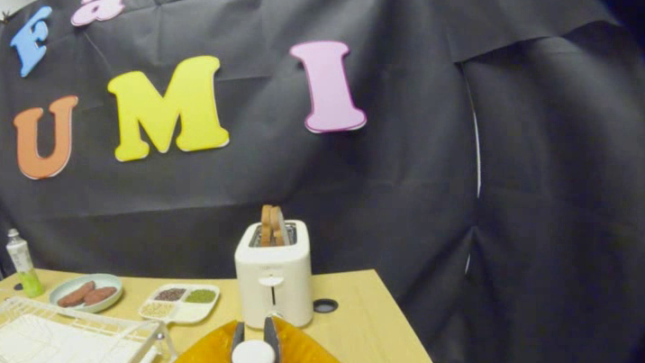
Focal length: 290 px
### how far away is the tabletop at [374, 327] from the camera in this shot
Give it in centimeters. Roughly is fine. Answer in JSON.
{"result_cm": 44}

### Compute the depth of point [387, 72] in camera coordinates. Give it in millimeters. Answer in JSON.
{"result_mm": 753}

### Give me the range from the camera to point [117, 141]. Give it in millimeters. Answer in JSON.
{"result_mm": 655}

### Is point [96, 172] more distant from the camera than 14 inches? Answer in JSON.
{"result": true}

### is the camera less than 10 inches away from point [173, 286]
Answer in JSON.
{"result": false}

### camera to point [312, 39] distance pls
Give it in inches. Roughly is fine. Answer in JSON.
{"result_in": 28}

